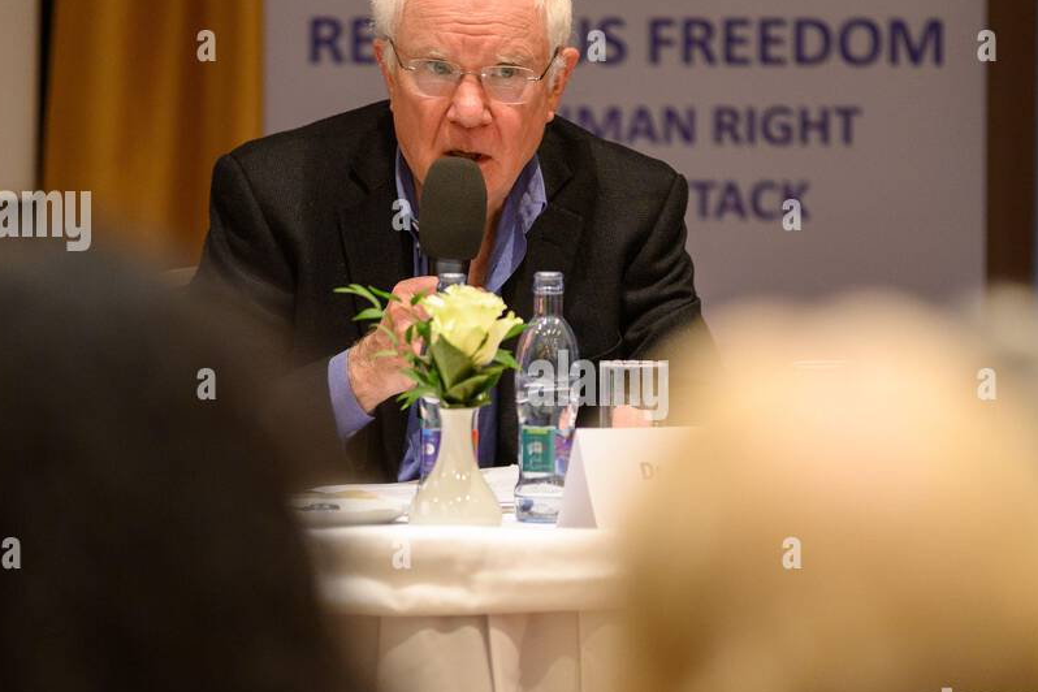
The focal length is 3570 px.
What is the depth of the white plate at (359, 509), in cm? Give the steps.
Edges: (296, 507), (408, 503)
Actual size ≈ 13.3 cm
Size in the image = √((408 − 296)² + (507 − 503)²) = 112 px
Depth = focal length × actual size / size in the image = 3570 × 13.3 / 112 = 423.9 cm
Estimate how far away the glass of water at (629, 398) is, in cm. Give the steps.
Edges: (598, 393), (669, 393)
Actual size ≈ 9.9 cm
Size in the image = 669 − 598 = 71 px
Depth = focal length × actual size / size in the image = 3570 × 9.9 / 71 = 497.8 cm
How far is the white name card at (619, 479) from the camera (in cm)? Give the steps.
Edges: (575, 437), (681, 437)
Actual size ≈ 12.1 cm
Size in the image = 681 − 575 = 106 px
Depth = focal length × actual size / size in the image = 3570 × 12.1 / 106 = 407.5 cm
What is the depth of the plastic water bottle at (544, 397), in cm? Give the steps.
Edges: (547, 271), (547, 523)
Actual size ≈ 34.0 cm
Size in the image = 523 − 271 = 252 px
Depth = focal length × actual size / size in the image = 3570 × 34.0 / 252 = 481.7 cm
